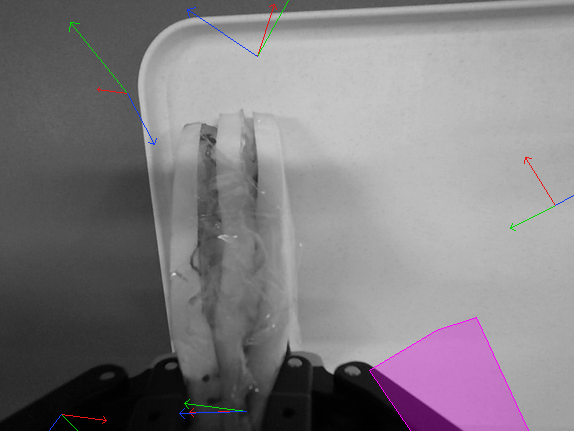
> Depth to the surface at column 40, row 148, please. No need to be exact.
approximately 8 inches
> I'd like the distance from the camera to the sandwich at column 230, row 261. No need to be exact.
approximately 5 inches
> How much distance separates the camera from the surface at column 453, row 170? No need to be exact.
approximately 7 inches
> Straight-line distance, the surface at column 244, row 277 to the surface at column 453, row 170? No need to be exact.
approximately 5 inches
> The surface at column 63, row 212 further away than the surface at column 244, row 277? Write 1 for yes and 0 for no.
1
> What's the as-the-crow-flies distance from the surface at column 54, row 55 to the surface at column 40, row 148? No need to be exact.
approximately 2 inches
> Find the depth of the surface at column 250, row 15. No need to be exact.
approximately 7 inches
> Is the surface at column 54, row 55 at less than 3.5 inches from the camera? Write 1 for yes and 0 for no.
0
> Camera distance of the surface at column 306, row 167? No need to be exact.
approximately 8 inches
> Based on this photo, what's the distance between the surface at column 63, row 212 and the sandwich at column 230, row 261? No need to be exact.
approximately 6 inches
